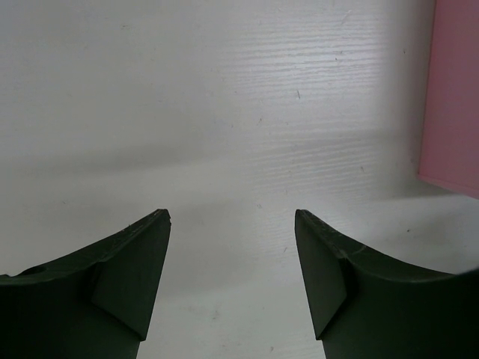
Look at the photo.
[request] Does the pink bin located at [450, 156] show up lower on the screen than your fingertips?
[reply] no
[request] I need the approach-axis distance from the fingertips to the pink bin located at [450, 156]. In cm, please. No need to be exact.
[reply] 6 cm
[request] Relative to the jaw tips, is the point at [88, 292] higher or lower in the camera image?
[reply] lower
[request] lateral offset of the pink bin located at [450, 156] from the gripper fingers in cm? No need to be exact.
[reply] right 16 cm
